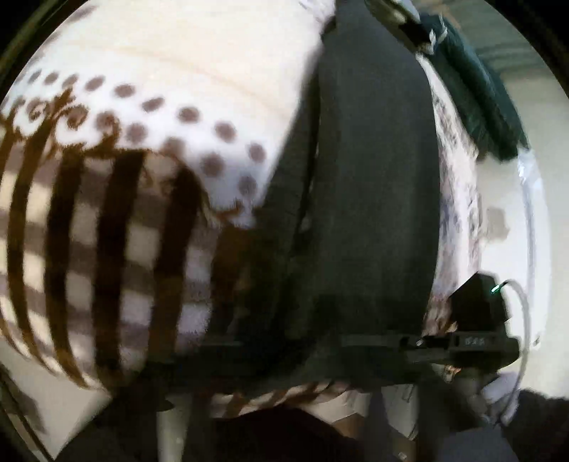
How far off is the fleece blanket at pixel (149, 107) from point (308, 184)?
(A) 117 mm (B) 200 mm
A
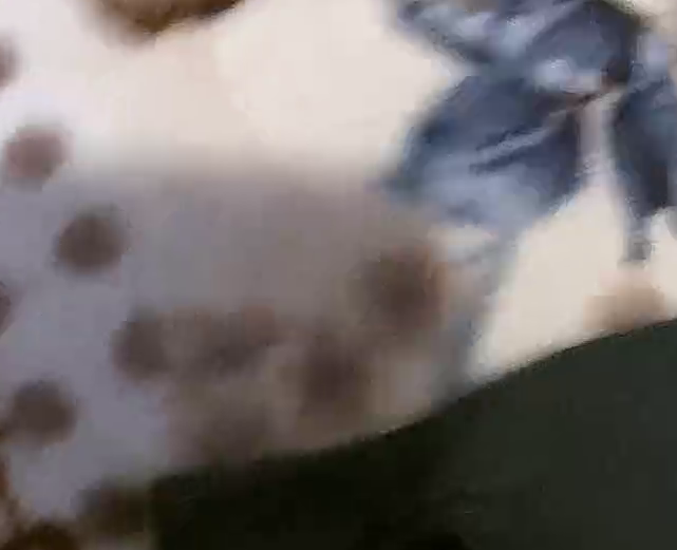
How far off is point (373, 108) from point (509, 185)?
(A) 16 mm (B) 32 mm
B
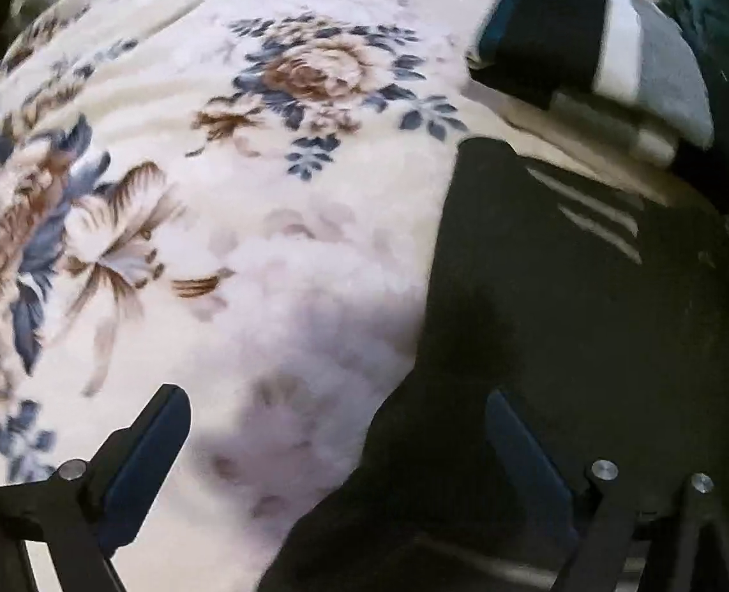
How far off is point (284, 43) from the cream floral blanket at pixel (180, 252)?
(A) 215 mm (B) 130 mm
A
